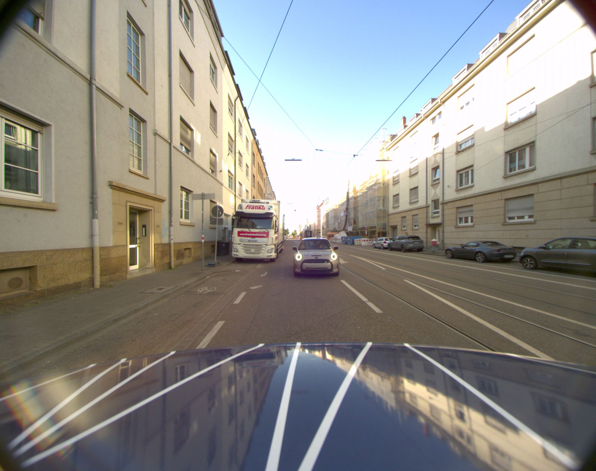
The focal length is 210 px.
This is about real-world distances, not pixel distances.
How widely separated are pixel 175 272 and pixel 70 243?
13.3 ft

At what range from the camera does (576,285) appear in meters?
7.06

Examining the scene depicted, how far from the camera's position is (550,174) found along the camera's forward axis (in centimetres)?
1186

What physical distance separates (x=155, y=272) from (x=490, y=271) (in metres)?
14.4

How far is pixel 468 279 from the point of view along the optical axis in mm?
7681

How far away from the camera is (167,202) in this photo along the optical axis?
8.93 meters

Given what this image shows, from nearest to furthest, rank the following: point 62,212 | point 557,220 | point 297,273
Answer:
point 62,212, point 297,273, point 557,220

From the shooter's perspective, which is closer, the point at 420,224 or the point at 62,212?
the point at 62,212

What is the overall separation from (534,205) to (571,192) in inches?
68.5

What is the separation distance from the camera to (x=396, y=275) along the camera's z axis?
28.0ft

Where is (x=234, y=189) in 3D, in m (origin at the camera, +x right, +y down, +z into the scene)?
(-6.15, -4.60, 19.80)

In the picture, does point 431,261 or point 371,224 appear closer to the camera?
point 431,261

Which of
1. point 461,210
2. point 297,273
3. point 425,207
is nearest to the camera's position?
point 297,273

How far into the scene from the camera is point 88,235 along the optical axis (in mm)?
5421

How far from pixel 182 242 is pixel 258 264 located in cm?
414

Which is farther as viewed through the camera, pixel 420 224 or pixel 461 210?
pixel 420 224

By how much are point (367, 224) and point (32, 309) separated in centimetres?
3553

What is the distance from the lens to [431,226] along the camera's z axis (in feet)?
71.9

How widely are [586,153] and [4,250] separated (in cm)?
2129

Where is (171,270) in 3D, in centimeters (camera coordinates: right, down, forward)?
(-550, 142, 901)

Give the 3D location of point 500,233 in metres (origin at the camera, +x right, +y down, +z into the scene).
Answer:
(14.10, -0.32, 14.65)

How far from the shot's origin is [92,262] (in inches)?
214

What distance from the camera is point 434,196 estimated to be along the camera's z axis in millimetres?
21467
